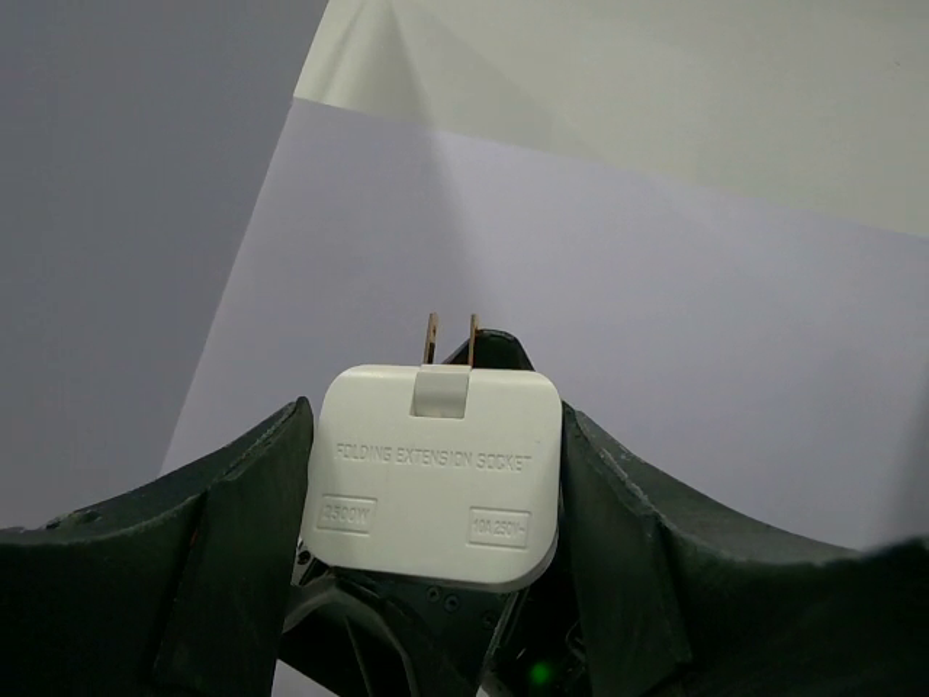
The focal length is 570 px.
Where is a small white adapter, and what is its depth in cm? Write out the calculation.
Position in the image: (437, 458)
Opposite edges: (425, 578), (444, 365)
Size in pixels = √((444 − 425)² + (578 − 365)²) = 214 px
Actual size ≈ 5.1 cm
Distance from the camera = focal length × actual size / size in pixels = 570 × 5.1 / 214 = 13.6 cm
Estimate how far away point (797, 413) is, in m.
0.73
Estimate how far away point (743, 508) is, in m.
0.71
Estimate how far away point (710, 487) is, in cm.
72.0
